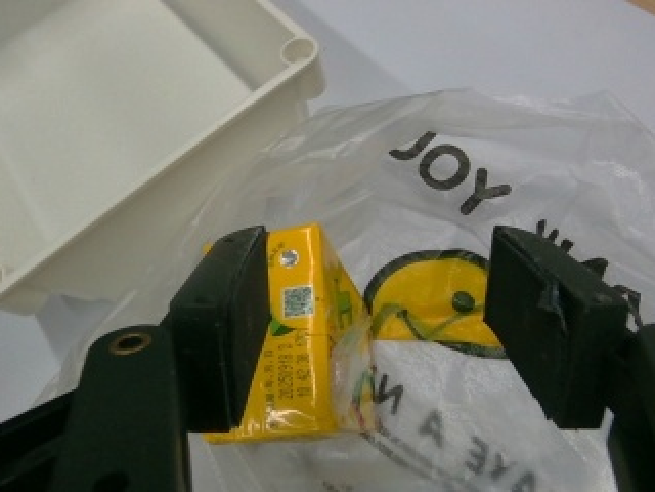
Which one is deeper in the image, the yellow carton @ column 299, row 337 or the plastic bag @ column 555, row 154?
the plastic bag

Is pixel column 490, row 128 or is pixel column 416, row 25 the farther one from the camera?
pixel column 416, row 25

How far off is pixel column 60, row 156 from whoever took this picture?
approximately 327 millimetres

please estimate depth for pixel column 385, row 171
approximately 257 millimetres

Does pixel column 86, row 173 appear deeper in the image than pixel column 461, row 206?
yes

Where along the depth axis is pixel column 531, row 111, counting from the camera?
approximately 191 millimetres

